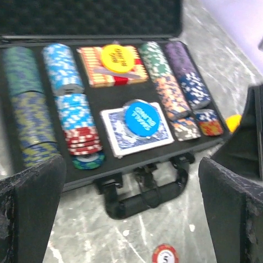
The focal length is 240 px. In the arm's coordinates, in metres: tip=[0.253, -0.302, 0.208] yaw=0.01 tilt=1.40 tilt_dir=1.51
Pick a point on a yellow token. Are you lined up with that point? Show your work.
Yellow token: at (119, 55)
Spot straight below the gripper: (77, 211)
Error right in the image: about 0.017 m
Error up in the image: about 0.209 m
Image right, in the arm's axes = (cos(yaw), sin(yaw)) = (cos(0.01), sin(0.01)) = (1.000, 0.010)
Image up, in the arm's axes = (-sin(yaw), cos(yaw)) = (-0.010, 1.000)
Move = error right * image right + error up * image up = 0.017 * (1.000, 0.010) + 0.209 * (-0.010, 1.000) = (0.015, 0.209) m
New position = tip + move = (0.253, -0.302) + (0.015, 0.209) = (0.268, -0.093) m
Length of the move = sqrt(0.015^2 + 0.209^2) = 0.210 m
Lined up (within 0.02 m)? 0.210 >= 0.02, so no
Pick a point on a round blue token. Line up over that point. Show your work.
Round blue token: at (141, 116)
Spot straight below the gripper: (77, 211)
Error right in the image: about 0.056 m
Error up in the image: about 0.114 m
Image right, in the arm's axes = (cos(yaw), sin(yaw)) = (cos(0.01), sin(0.01)) = (1.000, 0.010)
Image up, in the arm's axes = (-sin(yaw), cos(yaw)) = (-0.010, 1.000)
Move = error right * image right + error up * image up = 0.056 * (1.000, 0.010) + 0.114 * (-0.010, 1.000) = (0.055, 0.115) m
New position = tip + move = (0.253, -0.302) + (0.055, 0.115) = (0.308, -0.187) m
Length of the move = sqrt(0.055^2 + 0.115^2) = 0.127 m
Lined up before the move (within 0.02 m)? 0.127 >= 0.02, so no
